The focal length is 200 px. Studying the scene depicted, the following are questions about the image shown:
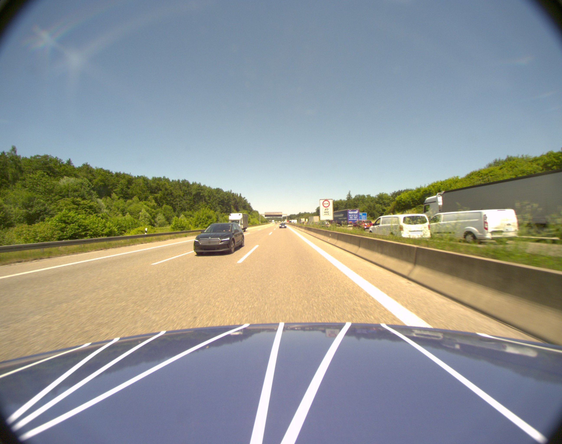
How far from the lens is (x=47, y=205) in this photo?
116 feet

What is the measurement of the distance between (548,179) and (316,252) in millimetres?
13350

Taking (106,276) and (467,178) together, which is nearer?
(106,276)

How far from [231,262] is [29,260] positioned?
10.2m

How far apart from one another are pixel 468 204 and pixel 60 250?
28554 millimetres

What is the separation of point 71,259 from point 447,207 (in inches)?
1099

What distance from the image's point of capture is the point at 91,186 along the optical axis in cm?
5039

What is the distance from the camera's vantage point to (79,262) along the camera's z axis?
31.4 feet

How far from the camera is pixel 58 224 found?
73.5 ft

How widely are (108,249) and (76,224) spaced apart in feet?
49.9

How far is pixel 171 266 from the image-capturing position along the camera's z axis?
8.10 meters

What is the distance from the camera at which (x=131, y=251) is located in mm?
13358

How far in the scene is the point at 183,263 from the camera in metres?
8.64

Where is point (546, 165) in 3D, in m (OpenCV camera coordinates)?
(30.35, -6.71, 22.66)

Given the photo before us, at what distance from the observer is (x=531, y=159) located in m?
25.3

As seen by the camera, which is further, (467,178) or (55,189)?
(55,189)

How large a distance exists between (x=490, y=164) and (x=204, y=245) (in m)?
74.6

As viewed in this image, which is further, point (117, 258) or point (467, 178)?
point (467, 178)

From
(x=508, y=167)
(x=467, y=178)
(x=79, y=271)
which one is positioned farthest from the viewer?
(x=467, y=178)

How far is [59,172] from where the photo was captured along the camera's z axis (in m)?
79.5

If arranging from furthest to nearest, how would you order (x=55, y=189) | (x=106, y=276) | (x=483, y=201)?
(x=55, y=189), (x=483, y=201), (x=106, y=276)

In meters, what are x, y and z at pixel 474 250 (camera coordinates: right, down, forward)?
(4.76, 0.66, 4.90)

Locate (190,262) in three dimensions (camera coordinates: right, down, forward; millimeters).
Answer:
(-4040, 1702, 8743)
